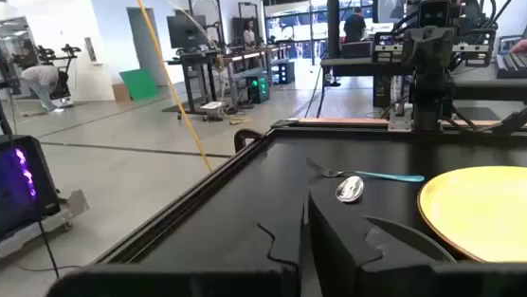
Operator: If a curtain were drawn across the photo starting from the left edge, would the plate near column 499, row 211 be hidden before the centre is?
Robot: No.
Operator: If the photo were flipped horizontally, which side would the plate near column 499, row 211 be on, left or right?
Robot: Left.
